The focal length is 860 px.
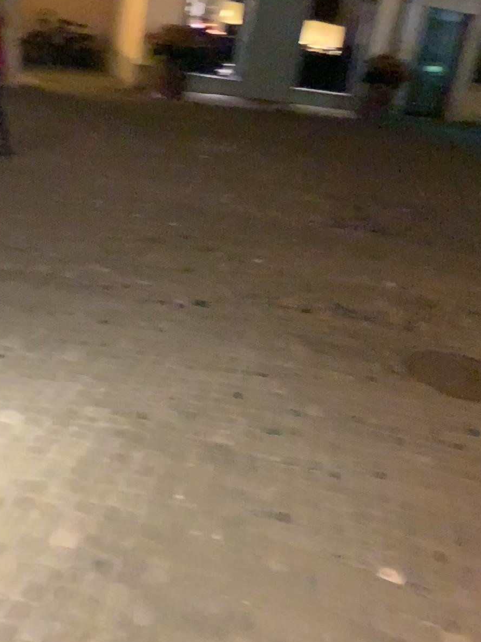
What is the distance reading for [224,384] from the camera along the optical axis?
4.42m

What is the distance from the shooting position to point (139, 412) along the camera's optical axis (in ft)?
12.9

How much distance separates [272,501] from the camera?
3433 mm

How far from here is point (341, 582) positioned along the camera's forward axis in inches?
118

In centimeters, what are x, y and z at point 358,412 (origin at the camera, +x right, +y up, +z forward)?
(60, -47, 441)

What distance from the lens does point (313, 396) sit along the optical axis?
4.50 metres

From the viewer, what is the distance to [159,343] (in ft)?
15.6

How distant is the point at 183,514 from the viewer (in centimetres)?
322

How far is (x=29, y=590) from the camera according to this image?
2618 mm

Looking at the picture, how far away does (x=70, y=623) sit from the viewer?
252 centimetres
